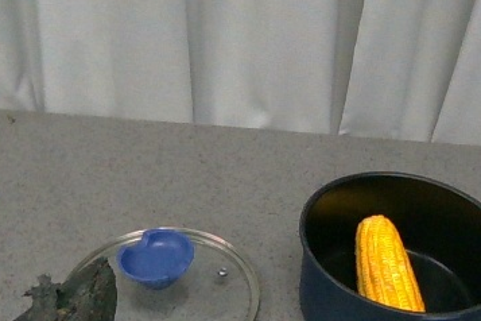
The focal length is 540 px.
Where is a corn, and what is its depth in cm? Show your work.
Location: (387, 278)
Opposite edges: (358, 276), (408, 260)
Apparent size = √((408 − 358)² + (276 − 260)²) = 52 px
Real size ≈ 4.2 cm
Distance from the camera = focal length × real size ÷ apparent size = 540 × 4.2 ÷ 52 = 43.6 cm
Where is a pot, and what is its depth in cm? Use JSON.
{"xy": [458, 246], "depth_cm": 48.3}
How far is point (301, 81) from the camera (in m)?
0.679
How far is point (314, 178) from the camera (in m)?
0.635
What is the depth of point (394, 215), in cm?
50.8
